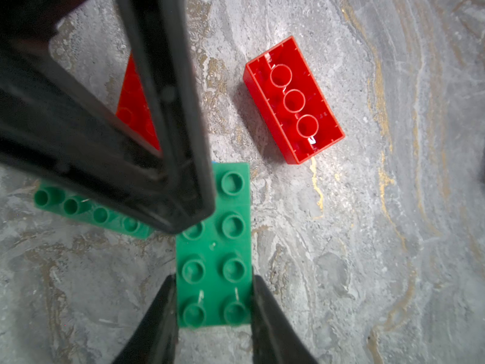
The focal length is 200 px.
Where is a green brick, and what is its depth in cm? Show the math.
Pixel: (213, 245)
Endpoints: (176, 246), (251, 244)
Span in the image = √((251 - 176)² + (246 - 244)²) = 75 px
Real span ≈ 3.0 cm
Distance from the camera = focal length × real span / span in the image = 200 × 3.0 / 75 = 8.0 cm
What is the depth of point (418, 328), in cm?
14.6
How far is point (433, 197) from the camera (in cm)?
14.3
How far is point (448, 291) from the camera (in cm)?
14.6
